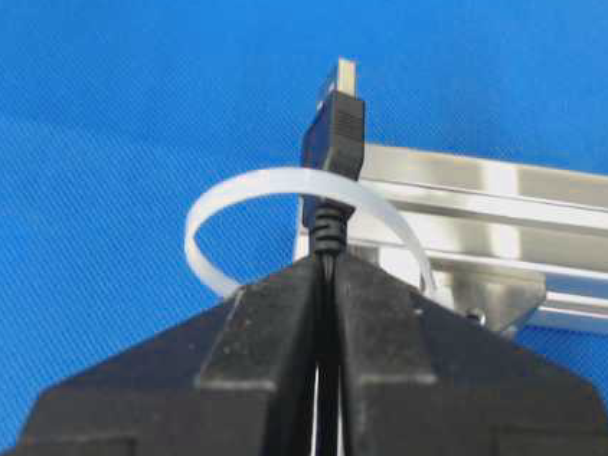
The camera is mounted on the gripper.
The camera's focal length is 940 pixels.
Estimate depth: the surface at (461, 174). Approximately 21.5 cm
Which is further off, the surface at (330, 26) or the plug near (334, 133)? The surface at (330, 26)
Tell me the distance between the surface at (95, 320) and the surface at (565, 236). Approximately 11.1 cm
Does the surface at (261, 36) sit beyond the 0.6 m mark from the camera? No
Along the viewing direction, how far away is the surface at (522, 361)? Approximately 8.8 cm
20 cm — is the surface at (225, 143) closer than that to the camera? No
